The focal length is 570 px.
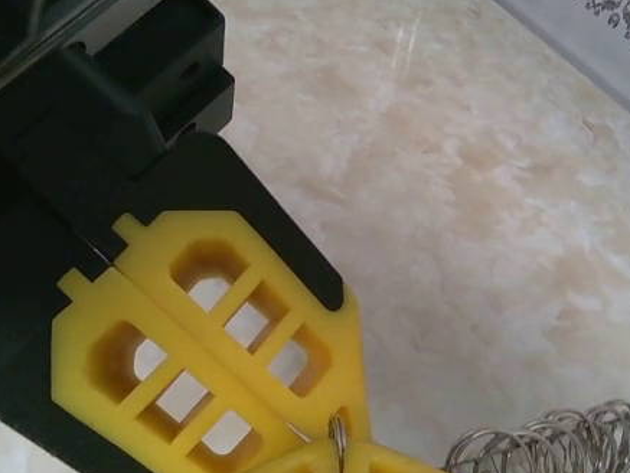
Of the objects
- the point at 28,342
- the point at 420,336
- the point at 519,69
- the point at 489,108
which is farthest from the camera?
the point at 519,69

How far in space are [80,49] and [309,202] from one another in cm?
34.0

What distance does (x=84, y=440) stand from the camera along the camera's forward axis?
85 millimetres

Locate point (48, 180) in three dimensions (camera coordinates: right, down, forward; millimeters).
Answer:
(-38, -8, 83)

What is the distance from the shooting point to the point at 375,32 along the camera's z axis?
0.601m

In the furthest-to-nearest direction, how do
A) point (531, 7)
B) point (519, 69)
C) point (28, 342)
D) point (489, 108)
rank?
point (531, 7) → point (519, 69) → point (489, 108) → point (28, 342)

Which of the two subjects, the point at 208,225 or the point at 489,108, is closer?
the point at 208,225

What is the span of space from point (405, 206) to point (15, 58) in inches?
14.66

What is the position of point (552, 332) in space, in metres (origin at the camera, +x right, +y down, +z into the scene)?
(0.161, 0.065, 0.375)

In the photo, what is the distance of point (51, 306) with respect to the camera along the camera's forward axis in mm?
83

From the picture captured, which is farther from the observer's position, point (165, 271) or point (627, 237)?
point (627, 237)

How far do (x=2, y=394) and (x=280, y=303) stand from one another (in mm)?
43

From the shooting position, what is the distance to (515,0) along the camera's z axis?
2.283ft

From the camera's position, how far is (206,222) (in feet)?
0.299

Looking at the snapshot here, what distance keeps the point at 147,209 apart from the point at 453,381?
294mm

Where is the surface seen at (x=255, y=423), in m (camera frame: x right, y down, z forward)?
(-0.010, 0.032, 0.096)

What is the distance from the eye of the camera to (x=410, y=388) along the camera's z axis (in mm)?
337

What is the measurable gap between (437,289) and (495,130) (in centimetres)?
20.0

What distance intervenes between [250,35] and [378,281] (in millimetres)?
310

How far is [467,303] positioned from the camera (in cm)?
38.4

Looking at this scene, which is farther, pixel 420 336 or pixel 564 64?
pixel 564 64

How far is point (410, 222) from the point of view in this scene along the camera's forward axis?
42.6cm

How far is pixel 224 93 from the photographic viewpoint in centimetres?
13.6
